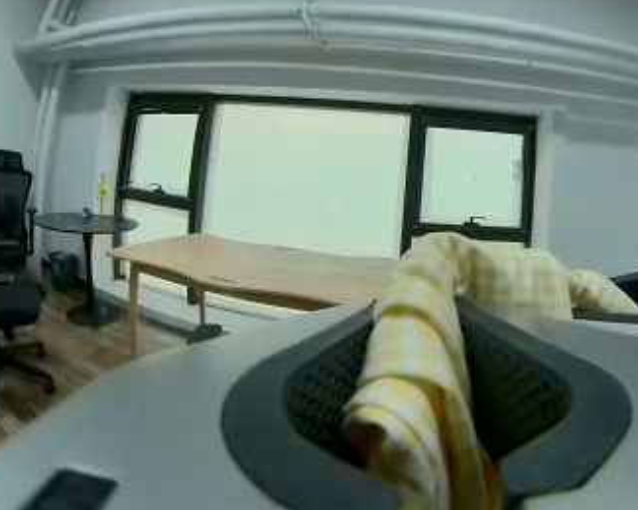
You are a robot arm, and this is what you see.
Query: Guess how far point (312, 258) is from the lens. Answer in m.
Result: 1.90 metres from the camera.
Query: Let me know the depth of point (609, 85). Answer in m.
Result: Somewhere near 1.22 metres.
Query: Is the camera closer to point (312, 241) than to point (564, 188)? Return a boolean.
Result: false
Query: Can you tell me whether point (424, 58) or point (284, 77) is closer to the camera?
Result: Point (424, 58).
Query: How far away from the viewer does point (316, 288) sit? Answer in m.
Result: Its depth is about 1.41 metres.
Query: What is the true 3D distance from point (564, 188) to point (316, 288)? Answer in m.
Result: Looks like 1.77 metres.
